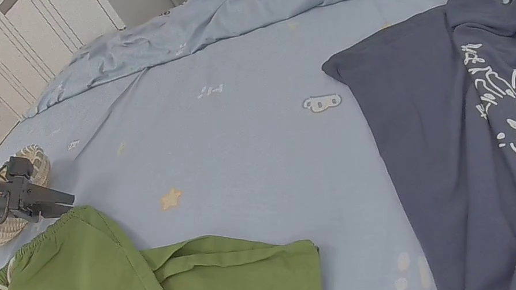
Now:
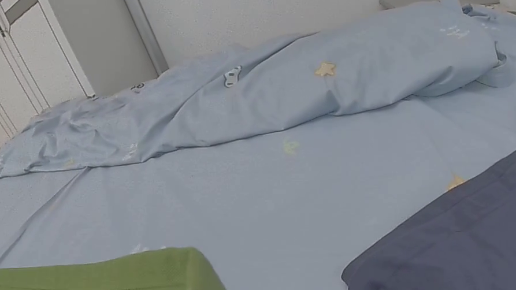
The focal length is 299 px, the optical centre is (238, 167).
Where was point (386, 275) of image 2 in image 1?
[342, 59]
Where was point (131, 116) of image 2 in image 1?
[176, 26]
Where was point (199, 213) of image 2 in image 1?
[240, 65]
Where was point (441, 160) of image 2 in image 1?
[382, 19]
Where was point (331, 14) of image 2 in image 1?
out of view
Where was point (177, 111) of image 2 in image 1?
[211, 17]
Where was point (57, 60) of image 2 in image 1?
[87, 2]
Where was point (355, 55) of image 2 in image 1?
out of view
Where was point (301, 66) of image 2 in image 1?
out of view
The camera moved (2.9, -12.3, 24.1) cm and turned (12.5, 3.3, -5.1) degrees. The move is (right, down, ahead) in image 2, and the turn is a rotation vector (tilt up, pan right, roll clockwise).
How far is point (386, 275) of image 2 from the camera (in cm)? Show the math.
In image 1: (342, 59)
Lens distortion: too large to triangulate
Depth ≈ 19.1 cm
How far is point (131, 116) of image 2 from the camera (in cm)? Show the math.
In image 1: (176, 26)
Lens distortion: too large to triangulate
Depth ≈ 58.3 cm
